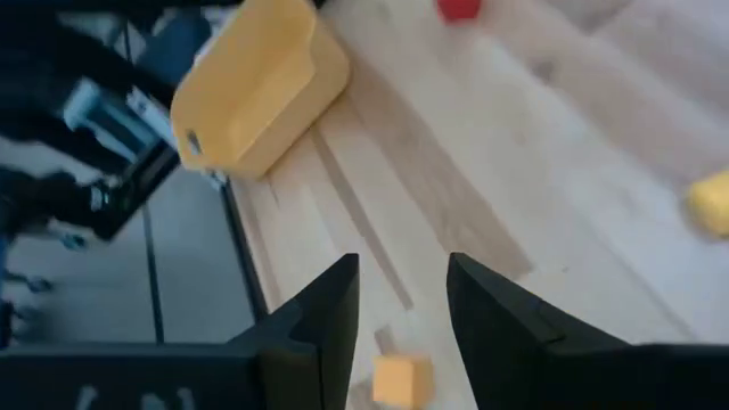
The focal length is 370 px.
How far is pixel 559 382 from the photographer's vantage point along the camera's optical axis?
53 millimetres

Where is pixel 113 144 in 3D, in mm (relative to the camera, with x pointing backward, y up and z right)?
(-1345, 235, -950)

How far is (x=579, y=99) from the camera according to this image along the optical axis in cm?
26.0

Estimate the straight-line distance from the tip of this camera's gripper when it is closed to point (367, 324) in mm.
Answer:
216

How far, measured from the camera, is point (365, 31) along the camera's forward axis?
40.6cm

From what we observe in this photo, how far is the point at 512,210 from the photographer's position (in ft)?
0.876

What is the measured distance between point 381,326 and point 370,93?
0.226 meters

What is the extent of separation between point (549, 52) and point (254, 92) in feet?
1.161

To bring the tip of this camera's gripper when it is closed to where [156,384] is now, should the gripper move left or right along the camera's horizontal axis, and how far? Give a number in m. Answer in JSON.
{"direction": "left", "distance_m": 0.031}

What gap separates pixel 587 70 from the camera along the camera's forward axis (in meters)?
0.263

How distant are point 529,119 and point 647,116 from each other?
0.073m

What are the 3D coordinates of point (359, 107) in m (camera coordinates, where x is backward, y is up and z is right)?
(-0.380, 0.103, -0.012)

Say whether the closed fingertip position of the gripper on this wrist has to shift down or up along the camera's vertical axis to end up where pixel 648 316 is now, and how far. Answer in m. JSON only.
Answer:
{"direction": "down", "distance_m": 0.044}

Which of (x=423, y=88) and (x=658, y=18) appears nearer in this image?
(x=658, y=18)

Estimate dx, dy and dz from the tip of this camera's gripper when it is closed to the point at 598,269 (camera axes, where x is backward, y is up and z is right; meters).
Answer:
(-0.119, -0.020, 0.132)

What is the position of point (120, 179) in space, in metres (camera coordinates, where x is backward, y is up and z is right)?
(-0.591, 0.046, -0.407)

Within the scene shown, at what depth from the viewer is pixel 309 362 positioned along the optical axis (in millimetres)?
53

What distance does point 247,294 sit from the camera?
1.319 ft

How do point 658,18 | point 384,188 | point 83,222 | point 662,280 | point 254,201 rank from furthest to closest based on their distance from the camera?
1. point 83,222
2. point 254,201
3. point 384,188
4. point 658,18
5. point 662,280

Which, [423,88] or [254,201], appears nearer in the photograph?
[423,88]

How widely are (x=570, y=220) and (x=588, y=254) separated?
0.025 metres

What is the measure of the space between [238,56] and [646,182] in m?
0.429

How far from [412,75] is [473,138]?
0.318 feet

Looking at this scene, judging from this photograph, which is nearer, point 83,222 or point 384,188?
point 384,188

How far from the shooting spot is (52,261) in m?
2.943

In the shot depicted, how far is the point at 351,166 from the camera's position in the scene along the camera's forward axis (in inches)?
14.39

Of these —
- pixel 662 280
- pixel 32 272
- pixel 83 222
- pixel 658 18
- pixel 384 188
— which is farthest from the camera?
pixel 32 272
